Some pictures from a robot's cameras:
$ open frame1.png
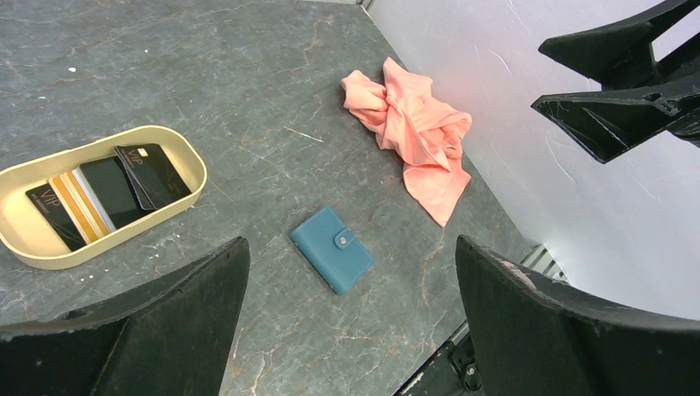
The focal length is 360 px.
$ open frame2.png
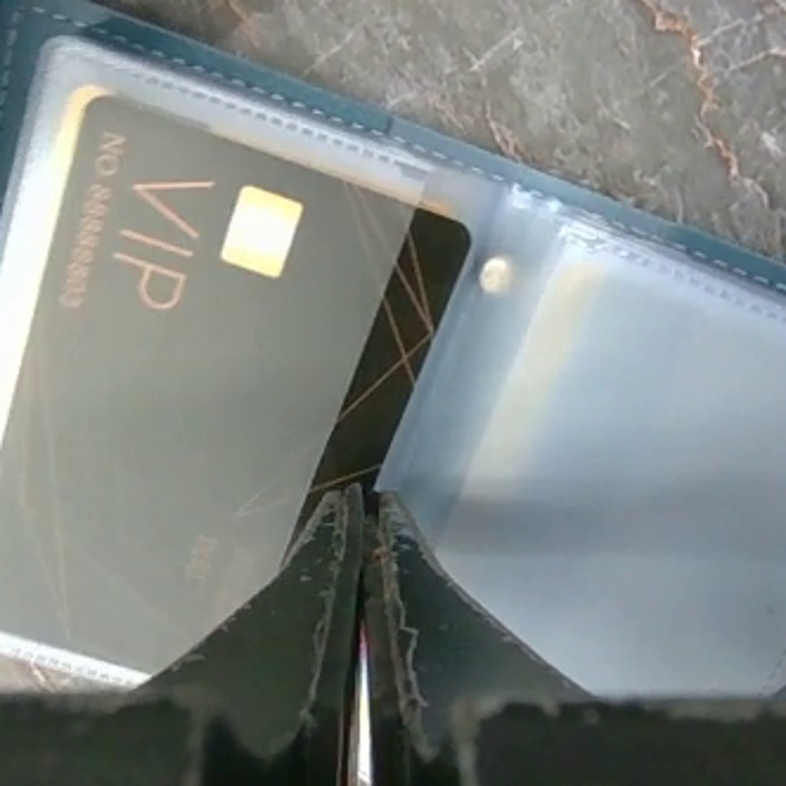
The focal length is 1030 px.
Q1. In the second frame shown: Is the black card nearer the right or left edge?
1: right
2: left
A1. 2

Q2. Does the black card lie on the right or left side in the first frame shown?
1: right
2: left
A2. 2

